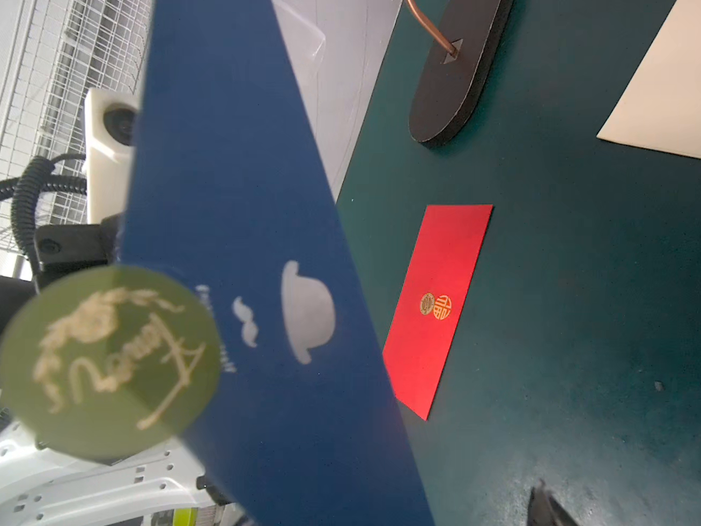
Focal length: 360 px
<question>Which sideways direction, as seen in the image, moves the gripper toward the red card?
1. left
2. right</question>
<answer>2</answer>
<question>Compared with the envelope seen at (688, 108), which side is the red card on in the image, left or right?
1. left
2. right</question>
<answer>1</answer>
<question>Would the gripper's fingertips be past the red card after a 200 millimeters push forward?
1. Yes
2. No</question>
<answer>2</answer>
